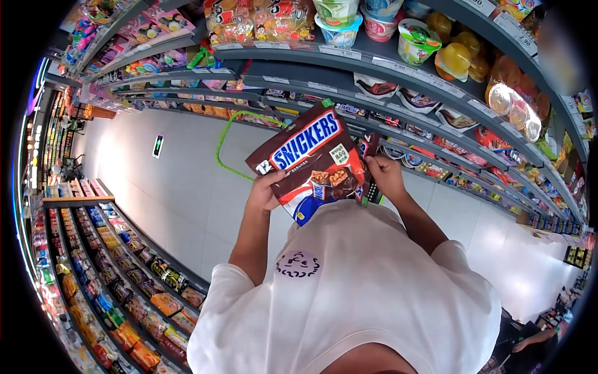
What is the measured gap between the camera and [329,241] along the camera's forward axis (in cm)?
33.5

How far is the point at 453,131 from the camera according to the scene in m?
0.506

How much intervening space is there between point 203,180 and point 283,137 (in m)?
1.381

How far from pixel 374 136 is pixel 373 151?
4.0cm

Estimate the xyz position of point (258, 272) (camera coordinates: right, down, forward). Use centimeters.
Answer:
(-11.2, 19.9, 39.5)

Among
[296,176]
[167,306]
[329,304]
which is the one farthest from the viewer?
[167,306]

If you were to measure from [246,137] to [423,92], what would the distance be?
1.343m

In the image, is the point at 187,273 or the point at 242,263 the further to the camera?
the point at 187,273

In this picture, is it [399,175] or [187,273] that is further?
[187,273]

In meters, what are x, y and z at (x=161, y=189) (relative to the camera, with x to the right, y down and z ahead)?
(-1.540, 0.056, 1.576)

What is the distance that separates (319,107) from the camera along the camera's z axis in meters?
0.387

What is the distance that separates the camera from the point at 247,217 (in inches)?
16.13

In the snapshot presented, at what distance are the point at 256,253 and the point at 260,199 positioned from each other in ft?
0.410

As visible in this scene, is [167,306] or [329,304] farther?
[167,306]

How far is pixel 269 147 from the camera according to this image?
37.5 cm

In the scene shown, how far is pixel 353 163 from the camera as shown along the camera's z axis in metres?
0.390

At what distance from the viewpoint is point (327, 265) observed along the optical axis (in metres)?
0.274

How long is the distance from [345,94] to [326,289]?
590mm

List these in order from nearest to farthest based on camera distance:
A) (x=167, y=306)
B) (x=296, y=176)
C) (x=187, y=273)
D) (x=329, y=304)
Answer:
1. (x=329, y=304)
2. (x=296, y=176)
3. (x=167, y=306)
4. (x=187, y=273)

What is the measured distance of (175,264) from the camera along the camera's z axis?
149.2cm

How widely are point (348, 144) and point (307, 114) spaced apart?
109 millimetres

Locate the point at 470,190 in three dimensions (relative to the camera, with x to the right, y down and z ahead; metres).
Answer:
(1.199, 0.046, 1.041)

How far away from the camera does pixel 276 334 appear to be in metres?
0.167
